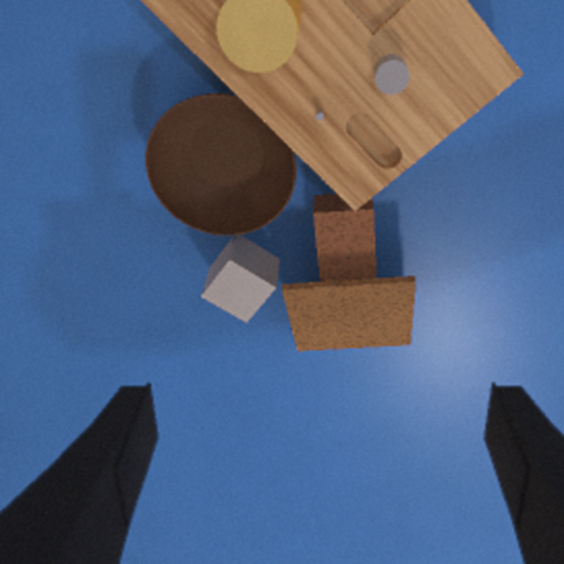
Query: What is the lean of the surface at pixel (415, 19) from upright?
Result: approximately 90°
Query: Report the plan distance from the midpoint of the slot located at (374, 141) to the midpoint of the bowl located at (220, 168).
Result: approximately 0.10 meters
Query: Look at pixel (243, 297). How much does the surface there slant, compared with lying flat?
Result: approximately 0°
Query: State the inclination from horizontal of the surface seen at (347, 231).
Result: approximately 0°
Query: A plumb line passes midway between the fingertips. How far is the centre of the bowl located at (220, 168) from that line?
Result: approximately 0.11 meters
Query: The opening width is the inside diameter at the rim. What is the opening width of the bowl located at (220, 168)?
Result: approximately 0.10 meters
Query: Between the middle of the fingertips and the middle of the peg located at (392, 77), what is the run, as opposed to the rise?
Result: approximately 0.04 meters
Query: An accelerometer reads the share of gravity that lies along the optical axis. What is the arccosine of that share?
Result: approximately 34°
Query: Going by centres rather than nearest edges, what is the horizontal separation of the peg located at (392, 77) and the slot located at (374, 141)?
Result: approximately 0.04 meters
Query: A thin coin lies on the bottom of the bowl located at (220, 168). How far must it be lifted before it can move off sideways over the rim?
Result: approximately 0.03 meters
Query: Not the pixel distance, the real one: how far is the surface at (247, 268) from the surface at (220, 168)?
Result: approximately 0.07 meters
